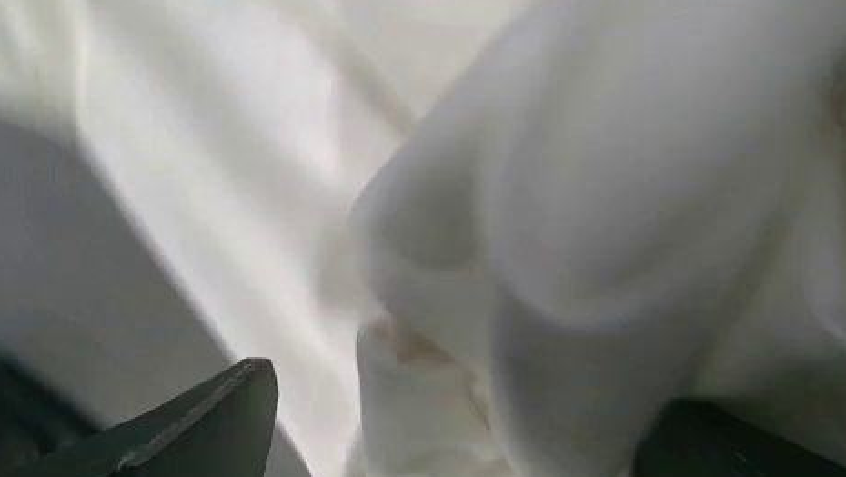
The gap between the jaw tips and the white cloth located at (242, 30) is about 10.8 cm.
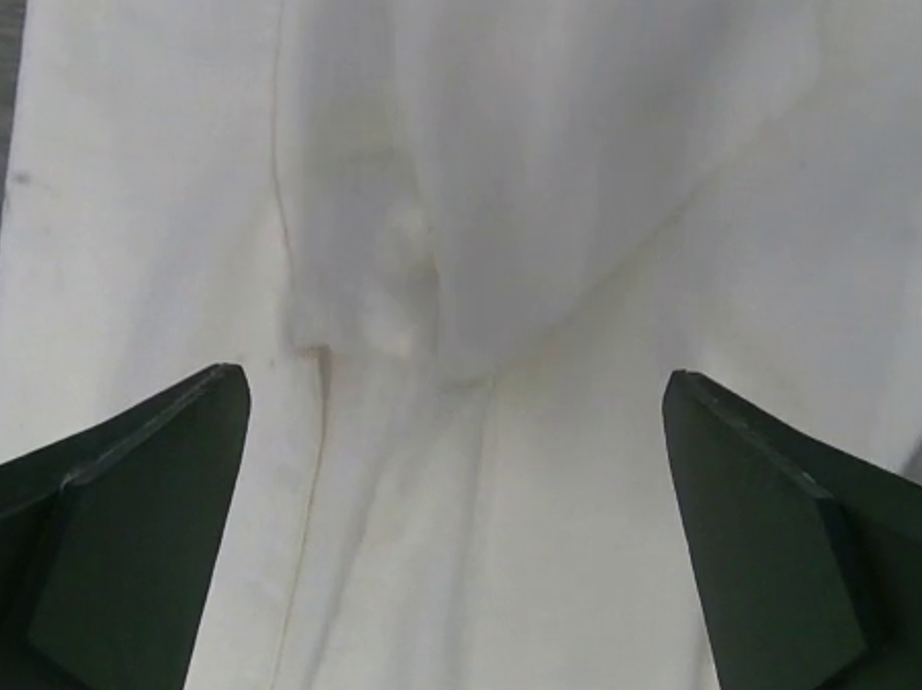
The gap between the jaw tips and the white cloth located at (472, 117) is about 7.2 cm.
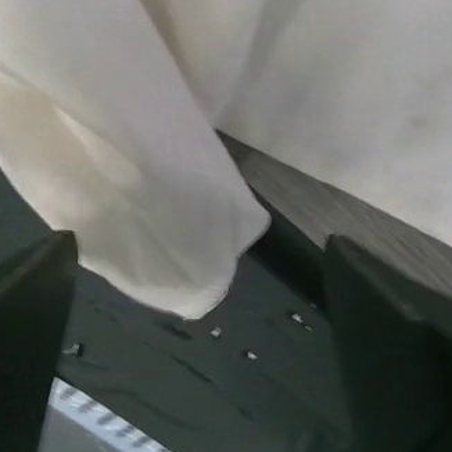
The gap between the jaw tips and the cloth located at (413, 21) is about 8.7 cm.
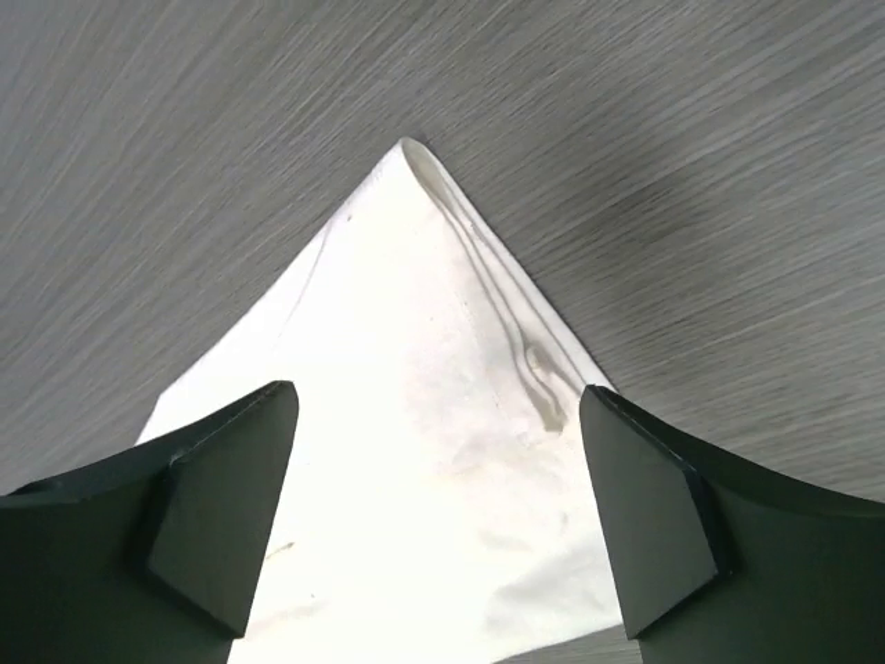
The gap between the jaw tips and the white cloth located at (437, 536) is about 15.9 cm.
